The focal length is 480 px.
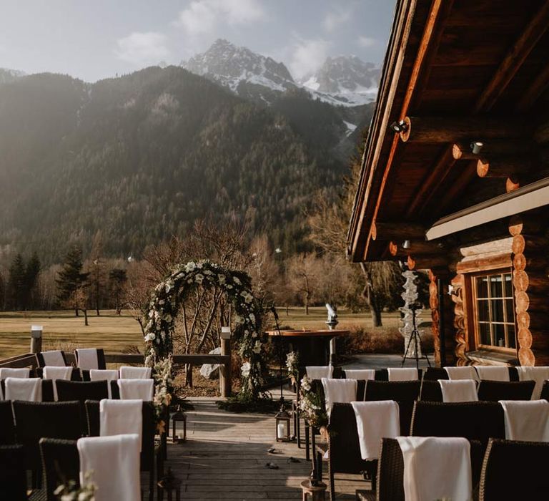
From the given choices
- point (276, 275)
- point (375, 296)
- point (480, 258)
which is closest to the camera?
point (480, 258)

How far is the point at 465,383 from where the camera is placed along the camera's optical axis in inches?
174

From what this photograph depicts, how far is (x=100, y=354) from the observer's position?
322 inches

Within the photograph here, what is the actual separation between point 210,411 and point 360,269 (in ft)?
52.8

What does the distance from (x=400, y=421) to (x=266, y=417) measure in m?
3.49

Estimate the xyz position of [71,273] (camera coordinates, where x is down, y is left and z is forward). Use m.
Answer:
(2.26, 20.32, 48.44)

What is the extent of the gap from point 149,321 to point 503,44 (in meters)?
6.70

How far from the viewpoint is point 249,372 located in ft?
26.6

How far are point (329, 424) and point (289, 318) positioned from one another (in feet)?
107

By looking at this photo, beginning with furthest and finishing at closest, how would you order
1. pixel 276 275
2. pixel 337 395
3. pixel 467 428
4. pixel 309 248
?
1. pixel 309 248
2. pixel 276 275
3. pixel 337 395
4. pixel 467 428

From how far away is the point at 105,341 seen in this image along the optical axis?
2678 centimetres

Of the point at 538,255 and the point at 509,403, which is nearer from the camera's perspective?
the point at 509,403

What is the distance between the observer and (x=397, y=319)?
27.5 metres

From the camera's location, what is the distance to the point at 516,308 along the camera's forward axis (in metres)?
6.39

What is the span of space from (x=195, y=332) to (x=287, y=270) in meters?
35.3

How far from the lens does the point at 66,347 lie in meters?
16.0

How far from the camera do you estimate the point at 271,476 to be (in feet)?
15.9

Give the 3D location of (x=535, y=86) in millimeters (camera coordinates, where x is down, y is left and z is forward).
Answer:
(-1977, -3140, 5820)

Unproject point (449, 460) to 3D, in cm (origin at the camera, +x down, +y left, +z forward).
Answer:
(111, -93, 256)

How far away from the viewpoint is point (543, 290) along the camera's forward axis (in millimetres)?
6004

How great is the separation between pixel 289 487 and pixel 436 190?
5.22m

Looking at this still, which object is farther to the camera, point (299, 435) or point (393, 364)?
point (393, 364)

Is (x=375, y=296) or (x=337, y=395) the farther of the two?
(x=375, y=296)
